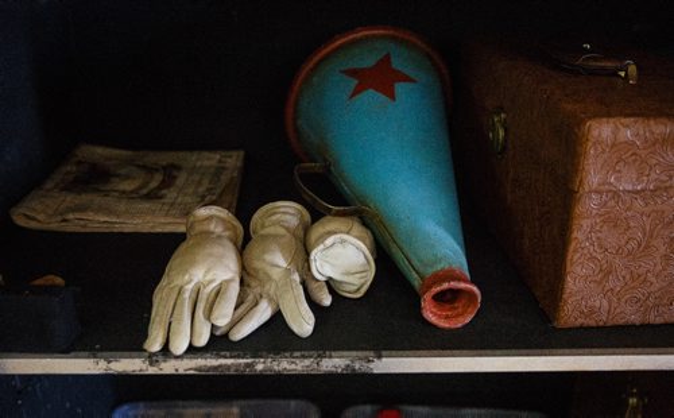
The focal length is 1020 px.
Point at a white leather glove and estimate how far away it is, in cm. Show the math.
Position in the image: (198, 282)
Opposite edges: (170, 349), (227, 211)
Size in pixels = √((227 − 170)² + (349 − 211)²) = 149 px
Physical size ≈ 19.5 cm
Depth = focal length × physical size ÷ size in pixels = 1020 × 19.5 ÷ 149 = 133.5 cm
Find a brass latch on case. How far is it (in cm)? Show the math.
Position in the image: (498, 131)
Opposite edges: (496, 108), (498, 155)
Size in pixels = √((498 − 496)² + (155 − 108)²) = 47 px
Physical size ≈ 6.8 cm
Depth = focal length × physical size ÷ size in pixels = 1020 × 6.8 ÷ 47 = 147.6 cm
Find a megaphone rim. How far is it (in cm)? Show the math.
Position in the image: (340, 43)
Opposite edges: (286, 103), (421, 37)
Size in pixels = √((421 − 286)² + (103 − 37)²) = 150 px
Physical size ≈ 23.7 cm
Depth = focal length × physical size ÷ size in pixels = 1020 × 23.7 ÷ 150 = 161.2 cm
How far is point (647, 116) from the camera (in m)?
1.236
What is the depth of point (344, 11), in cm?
175.8
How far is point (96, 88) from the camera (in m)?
1.806
